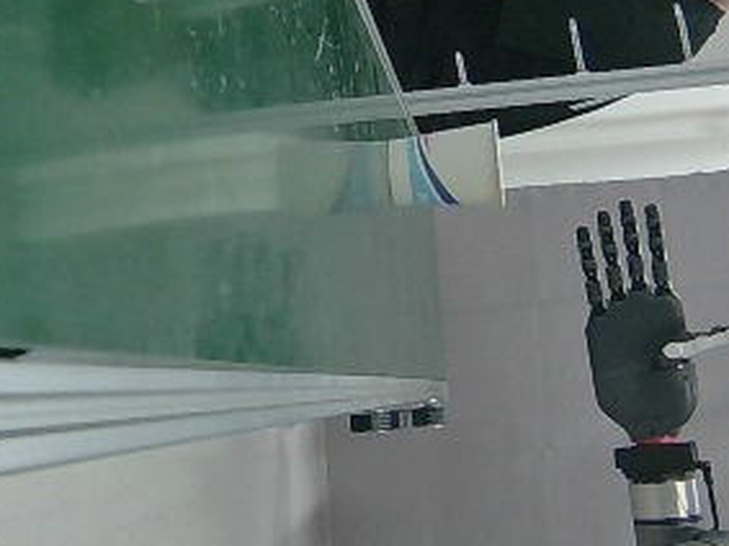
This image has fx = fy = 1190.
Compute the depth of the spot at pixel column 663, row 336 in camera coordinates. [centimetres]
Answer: 137.2 centimetres
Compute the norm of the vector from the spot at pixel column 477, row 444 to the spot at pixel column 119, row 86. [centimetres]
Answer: 151.4 centimetres
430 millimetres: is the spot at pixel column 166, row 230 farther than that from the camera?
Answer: no
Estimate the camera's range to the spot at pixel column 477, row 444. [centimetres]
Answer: 173.5 centimetres
